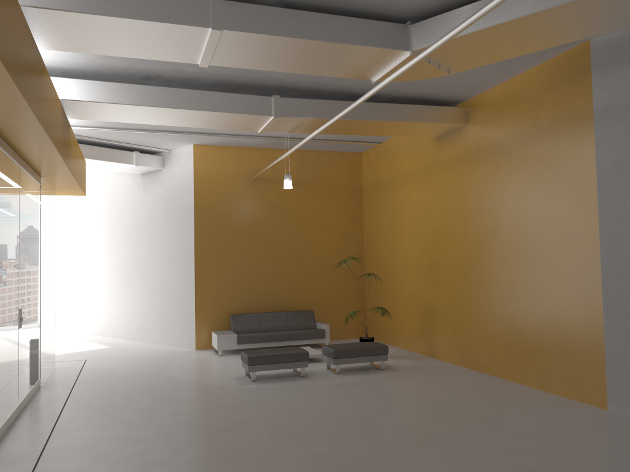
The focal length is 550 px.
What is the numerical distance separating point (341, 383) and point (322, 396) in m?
0.79

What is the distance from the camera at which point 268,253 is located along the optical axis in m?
12.4

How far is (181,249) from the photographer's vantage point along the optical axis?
40.1 ft

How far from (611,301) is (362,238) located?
7.17m

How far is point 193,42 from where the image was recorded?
5568 mm

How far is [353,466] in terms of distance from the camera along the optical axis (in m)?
4.87

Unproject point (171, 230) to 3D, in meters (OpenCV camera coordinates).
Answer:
(-3.27, -0.13, 12.48)

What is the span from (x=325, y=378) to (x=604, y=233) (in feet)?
14.9

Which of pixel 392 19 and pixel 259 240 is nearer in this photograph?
pixel 392 19

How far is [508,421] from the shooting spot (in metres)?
6.13

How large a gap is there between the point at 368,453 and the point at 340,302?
7.75 meters

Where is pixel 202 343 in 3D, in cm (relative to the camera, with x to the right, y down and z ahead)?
(-245, 235, 1185)

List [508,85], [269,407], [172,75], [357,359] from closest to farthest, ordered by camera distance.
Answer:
1. [269,407]
2. [172,75]
3. [508,85]
4. [357,359]

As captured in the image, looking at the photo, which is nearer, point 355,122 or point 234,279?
point 355,122

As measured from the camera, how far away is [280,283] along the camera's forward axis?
12.5 metres

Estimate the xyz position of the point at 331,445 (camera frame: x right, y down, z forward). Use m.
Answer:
(0.16, 2.10, 5.46)

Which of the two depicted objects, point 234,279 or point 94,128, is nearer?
point 94,128

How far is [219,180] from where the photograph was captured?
39.9 feet

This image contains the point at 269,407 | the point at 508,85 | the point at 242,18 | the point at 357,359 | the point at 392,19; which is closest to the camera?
the point at 242,18

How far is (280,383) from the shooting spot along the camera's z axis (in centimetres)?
831

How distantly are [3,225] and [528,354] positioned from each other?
6.98 meters

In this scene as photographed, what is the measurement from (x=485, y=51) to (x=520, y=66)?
6.21 feet

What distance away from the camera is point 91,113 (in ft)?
25.7
